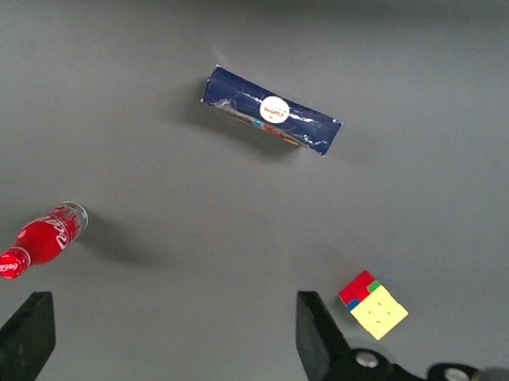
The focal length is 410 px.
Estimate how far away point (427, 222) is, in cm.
59.4
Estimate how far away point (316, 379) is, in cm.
10.9
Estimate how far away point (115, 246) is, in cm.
60.3
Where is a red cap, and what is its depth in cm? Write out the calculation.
Position in the image: (14, 261)
Edge pixels: (4, 252), (21, 273)
Size in pixels = sqrt((21 - 4)^2 + (273 - 252)^2) = 27 px
Actual size ≈ 2.9 cm
Depth = focal length * actual size / size in pixels = 410 * 2.9 / 27 = 44.0 cm
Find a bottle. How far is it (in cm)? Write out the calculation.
Position in the image: (45, 237)
Edge pixels: (30, 222), (52, 259)
Size in pixels = sqrt((52 - 30)^2 + (259 - 222)^2) = 43 px
Actual size ≈ 5.2 cm
Depth = focal length * actual size / size in pixels = 410 * 5.2 / 43 = 49.6 cm
